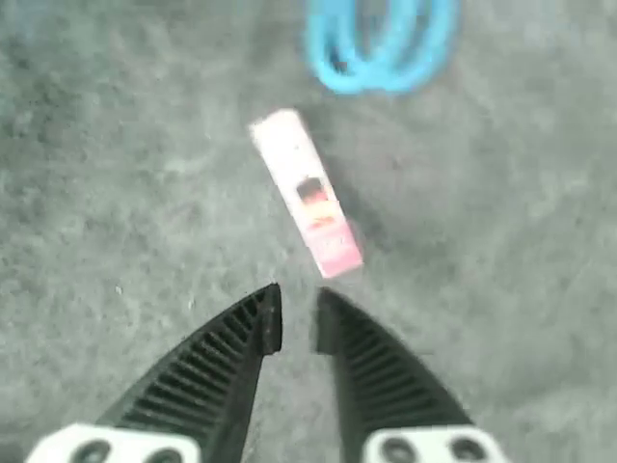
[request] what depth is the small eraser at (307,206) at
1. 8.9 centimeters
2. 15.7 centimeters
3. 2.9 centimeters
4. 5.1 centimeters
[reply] 2
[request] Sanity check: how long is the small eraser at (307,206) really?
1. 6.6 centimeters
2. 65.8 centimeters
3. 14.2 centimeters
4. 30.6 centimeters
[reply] 1
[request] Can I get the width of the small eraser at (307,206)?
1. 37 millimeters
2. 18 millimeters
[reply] 2
